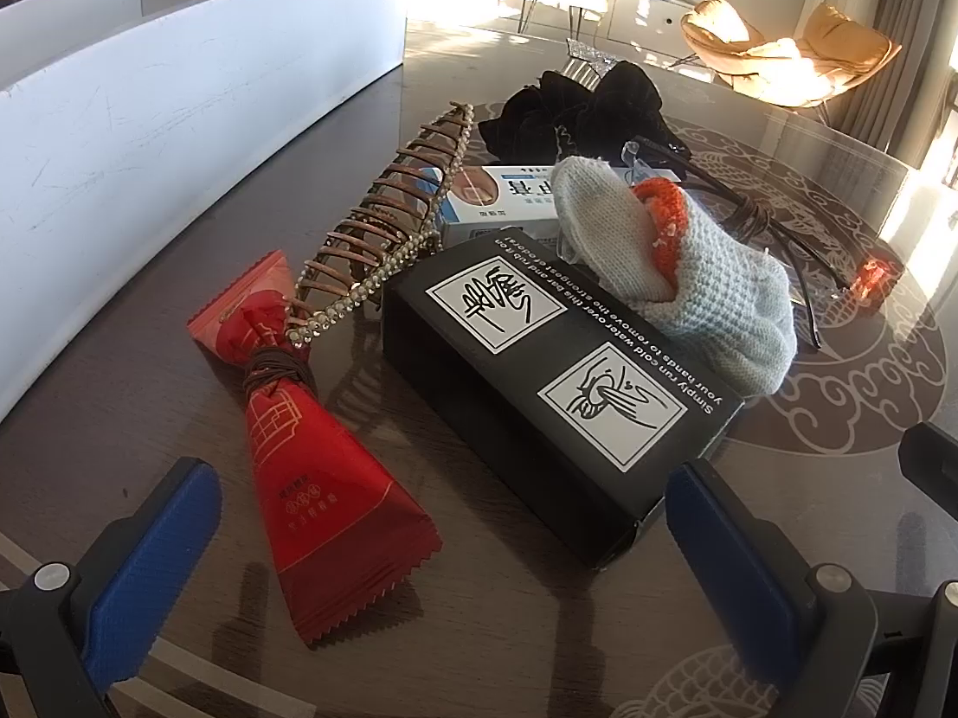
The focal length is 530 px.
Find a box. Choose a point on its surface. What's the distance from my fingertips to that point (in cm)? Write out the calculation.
Where the fingertips would meet: at (444, 443), depth ≈ 13.1 cm
Box: at (561, 387), depth ≈ 13.8 cm
Ahead = object depth - fingertip depth = 13.8 - 13.1 = 0.7 cm
Right of the fingertips ≈ 3.1 cm
Down from the fingertips ≈ -1.3 cm
Straight-line distance = sqrt(ahead^2 + right^2 + down^2) = sqrt(0.7^2 + 3.1^2 + (-1.3)^2) = 3.4 cm
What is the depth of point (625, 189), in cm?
16.3
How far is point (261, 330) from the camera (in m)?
0.157
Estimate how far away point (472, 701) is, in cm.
11.4
